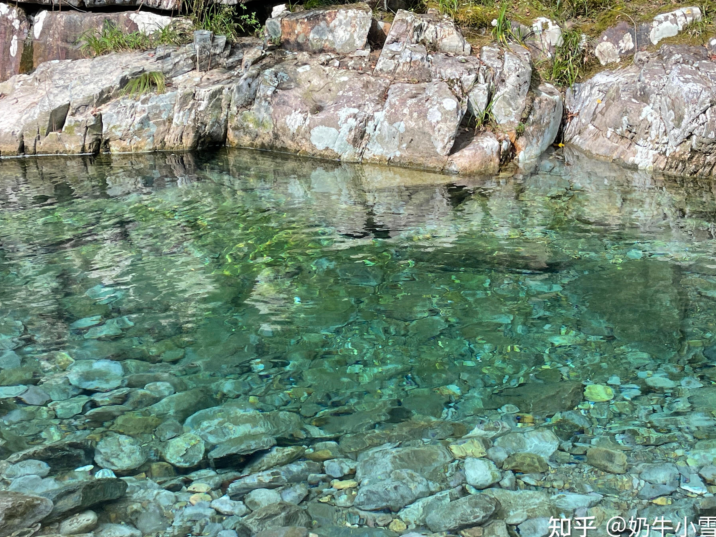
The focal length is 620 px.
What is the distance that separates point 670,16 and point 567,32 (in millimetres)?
1246

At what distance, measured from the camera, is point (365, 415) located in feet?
9.16

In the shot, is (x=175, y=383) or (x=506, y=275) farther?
(x=506, y=275)

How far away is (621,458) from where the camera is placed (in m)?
2.48

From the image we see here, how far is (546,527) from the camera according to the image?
2.19m

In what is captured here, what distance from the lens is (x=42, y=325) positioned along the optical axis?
3.49 m

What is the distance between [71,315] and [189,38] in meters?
6.12

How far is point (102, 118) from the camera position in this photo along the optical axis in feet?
25.1

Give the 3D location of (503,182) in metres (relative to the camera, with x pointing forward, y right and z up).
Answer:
(6.40, 1.49, 0.89)

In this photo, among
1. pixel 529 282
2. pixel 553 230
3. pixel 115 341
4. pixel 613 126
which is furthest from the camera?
pixel 613 126

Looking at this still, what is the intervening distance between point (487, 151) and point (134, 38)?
5.17m

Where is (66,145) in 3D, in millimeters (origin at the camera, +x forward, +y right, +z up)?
(7551, -3513, 1485)

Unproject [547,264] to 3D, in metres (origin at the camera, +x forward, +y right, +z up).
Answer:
(4.29, 1.30, 0.02)

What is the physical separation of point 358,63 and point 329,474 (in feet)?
21.0

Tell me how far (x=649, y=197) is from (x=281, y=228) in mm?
3451

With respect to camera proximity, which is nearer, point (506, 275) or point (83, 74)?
point (506, 275)

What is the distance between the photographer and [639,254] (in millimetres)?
4400

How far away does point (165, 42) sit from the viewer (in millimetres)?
8521

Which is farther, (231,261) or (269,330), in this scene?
(231,261)

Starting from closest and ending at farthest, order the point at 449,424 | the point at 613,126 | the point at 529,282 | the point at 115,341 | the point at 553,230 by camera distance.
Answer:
1. the point at 449,424
2. the point at 115,341
3. the point at 529,282
4. the point at 553,230
5. the point at 613,126

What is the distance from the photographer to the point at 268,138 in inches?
303

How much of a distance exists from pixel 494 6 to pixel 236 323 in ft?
21.8

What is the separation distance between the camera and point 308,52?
8.20m
